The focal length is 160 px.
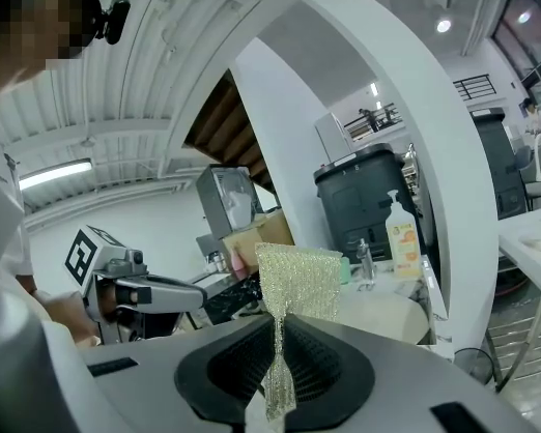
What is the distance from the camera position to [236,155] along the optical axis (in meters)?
2.590

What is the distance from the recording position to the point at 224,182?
1825 millimetres

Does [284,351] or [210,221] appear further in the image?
[210,221]

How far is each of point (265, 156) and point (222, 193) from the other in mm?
826

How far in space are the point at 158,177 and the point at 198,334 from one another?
10.773ft

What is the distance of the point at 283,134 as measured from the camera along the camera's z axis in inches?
50.51

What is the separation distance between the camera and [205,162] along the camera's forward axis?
116.20 inches

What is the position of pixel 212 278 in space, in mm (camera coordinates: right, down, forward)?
(-521, 537, 1293)

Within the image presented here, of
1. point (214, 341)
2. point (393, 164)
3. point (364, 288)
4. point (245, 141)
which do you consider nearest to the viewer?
point (214, 341)

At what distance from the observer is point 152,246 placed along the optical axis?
99.63 inches

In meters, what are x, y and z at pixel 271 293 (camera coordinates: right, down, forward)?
(0.000, 0.055, 0.103)

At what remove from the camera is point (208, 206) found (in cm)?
195.4

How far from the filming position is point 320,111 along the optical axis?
2.509 m

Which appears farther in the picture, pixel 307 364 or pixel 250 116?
pixel 250 116

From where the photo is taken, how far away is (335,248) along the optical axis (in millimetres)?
1051

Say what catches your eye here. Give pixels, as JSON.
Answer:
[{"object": "glittery mesh scrubber", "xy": [297, 281]}]

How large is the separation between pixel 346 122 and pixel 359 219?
19.282ft

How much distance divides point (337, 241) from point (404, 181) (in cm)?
57.0
